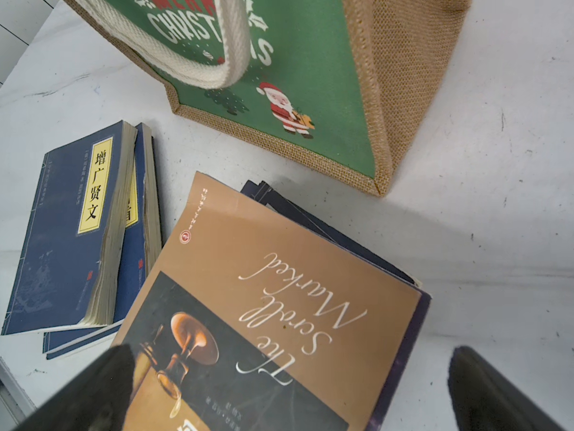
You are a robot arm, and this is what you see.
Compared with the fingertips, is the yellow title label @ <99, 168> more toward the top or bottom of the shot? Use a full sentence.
The yellow title label @ <99, 168> is nearer the top of the shot than the fingertips.
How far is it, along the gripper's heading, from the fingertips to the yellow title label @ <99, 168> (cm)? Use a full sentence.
For the fingertips to be even with the yellow title label @ <99, 168>, the arm must advance 23.4 cm.
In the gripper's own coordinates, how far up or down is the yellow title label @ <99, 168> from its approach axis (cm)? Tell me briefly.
It's 5.0 cm down in the gripper's frame.
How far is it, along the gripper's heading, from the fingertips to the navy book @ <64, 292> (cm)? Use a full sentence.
For the fingertips to be even with the navy book @ <64, 292>, the arm must advance 14.8 cm.
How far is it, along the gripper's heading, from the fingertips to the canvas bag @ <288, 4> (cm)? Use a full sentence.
For the fingertips to be even with the canvas bag @ <288, 4>, the arm must advance 10.6 cm.
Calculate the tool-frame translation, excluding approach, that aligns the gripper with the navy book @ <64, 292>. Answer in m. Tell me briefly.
The gripper should go 0.200 m left and 0.122 m down.
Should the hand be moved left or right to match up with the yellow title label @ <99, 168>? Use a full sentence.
To line up with the yellow title label @ <99, 168>, the gripper must shift left.
